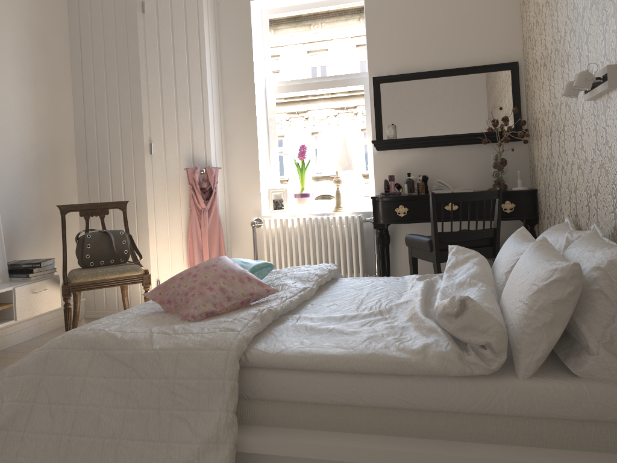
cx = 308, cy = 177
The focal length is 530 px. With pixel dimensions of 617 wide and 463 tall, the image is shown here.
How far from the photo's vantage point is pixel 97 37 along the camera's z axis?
4.06m

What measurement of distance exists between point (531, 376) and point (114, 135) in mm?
3463

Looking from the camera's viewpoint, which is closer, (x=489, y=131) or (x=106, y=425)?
(x=106, y=425)

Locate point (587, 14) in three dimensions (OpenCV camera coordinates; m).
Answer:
(1.03, -0.60, 1.96)

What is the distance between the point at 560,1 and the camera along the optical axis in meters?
2.43

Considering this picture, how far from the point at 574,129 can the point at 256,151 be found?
2644 mm

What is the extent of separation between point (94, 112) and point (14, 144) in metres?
0.67

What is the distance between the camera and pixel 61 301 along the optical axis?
3.90 meters

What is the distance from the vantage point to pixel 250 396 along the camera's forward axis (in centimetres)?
153

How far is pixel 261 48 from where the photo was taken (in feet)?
15.1

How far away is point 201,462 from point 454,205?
8.62 ft

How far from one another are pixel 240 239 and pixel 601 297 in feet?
11.1

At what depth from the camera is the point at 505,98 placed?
3.86 m

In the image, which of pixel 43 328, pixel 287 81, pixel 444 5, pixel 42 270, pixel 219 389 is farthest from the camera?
pixel 287 81

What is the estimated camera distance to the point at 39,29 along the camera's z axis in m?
3.84

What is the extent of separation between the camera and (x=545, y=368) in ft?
4.58

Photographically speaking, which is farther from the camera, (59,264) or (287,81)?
(287,81)

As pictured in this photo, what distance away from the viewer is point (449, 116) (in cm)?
397

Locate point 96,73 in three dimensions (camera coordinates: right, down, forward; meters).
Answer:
(-1.62, -0.80, 4.06)

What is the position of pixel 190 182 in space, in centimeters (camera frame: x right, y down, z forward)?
(-90, 4, 405)

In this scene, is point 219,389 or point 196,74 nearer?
point 219,389

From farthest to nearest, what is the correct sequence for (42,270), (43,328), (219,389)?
(43,328)
(42,270)
(219,389)

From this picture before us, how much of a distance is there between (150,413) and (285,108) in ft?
11.0
